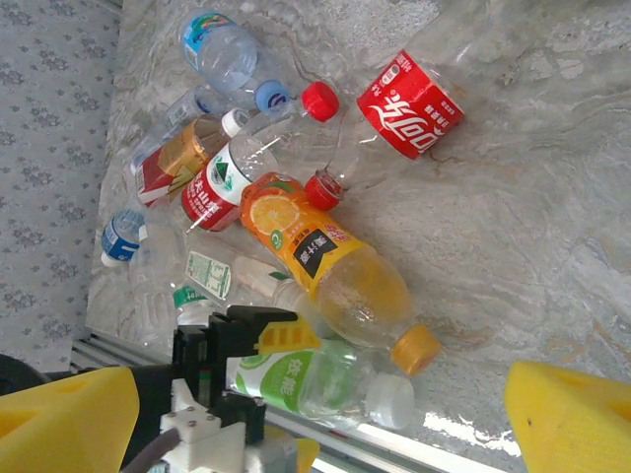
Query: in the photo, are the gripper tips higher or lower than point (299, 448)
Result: higher
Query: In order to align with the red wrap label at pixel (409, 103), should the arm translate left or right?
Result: right
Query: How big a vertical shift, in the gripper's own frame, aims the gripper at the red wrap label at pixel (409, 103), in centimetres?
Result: 4.5 up
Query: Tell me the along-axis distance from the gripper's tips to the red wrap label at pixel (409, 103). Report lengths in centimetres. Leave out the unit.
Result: 18.6
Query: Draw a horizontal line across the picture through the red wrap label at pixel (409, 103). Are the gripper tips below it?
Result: yes
